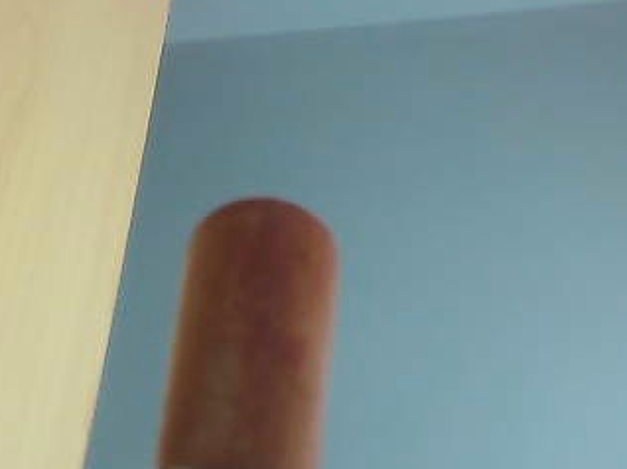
distance from camera to the spot at pixel (x=310, y=117)? Round it. 2.3m.
Estimate the distance from the camera to the spot at pixel (x=420, y=298). Round it. 1.9m.
So how far away from us is the spot at pixel (x=403, y=247) in this picture? Round it. 2.0m.
how far away is the spot at pixel (x=448, y=399) from the camera in this shot
Round it. 1.8m.
Depth estimate for the spot at pixel (x=570, y=162), please. Round it. 2.1m.
